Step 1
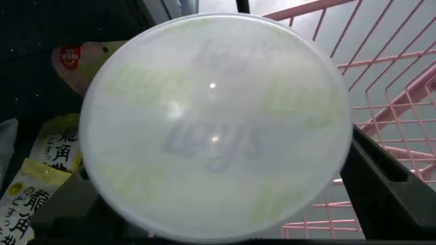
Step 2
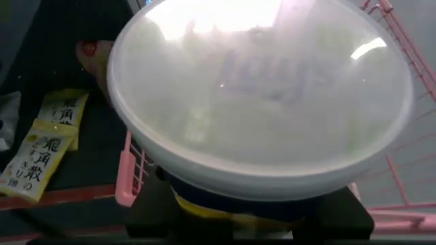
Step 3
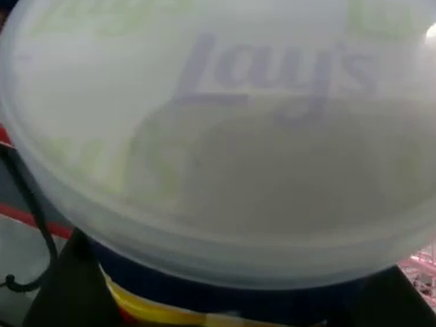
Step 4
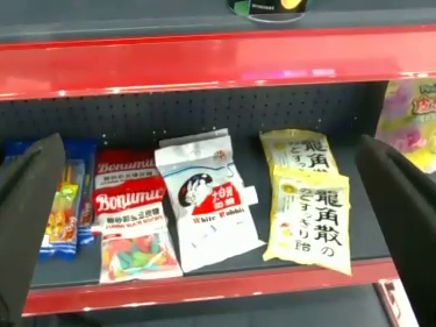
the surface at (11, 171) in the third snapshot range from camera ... 105.4 centimetres
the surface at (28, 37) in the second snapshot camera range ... 49.6 centimetres
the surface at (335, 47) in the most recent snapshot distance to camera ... 30.0 centimetres
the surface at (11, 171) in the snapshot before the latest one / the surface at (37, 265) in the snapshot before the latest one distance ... 28.3 centimetres
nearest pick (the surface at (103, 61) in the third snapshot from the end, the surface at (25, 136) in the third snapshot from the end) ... the surface at (103, 61) in the third snapshot from the end
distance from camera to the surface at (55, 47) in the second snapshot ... 52.4 centimetres
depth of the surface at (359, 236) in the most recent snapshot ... 67.4 centimetres
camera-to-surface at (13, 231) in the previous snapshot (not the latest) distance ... 107.0 centimetres
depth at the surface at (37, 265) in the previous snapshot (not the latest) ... 105.4 centimetres
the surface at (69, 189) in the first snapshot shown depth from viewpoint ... 7.3 centimetres
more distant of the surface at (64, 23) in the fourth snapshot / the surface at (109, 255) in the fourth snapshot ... the surface at (109, 255) in the fourth snapshot
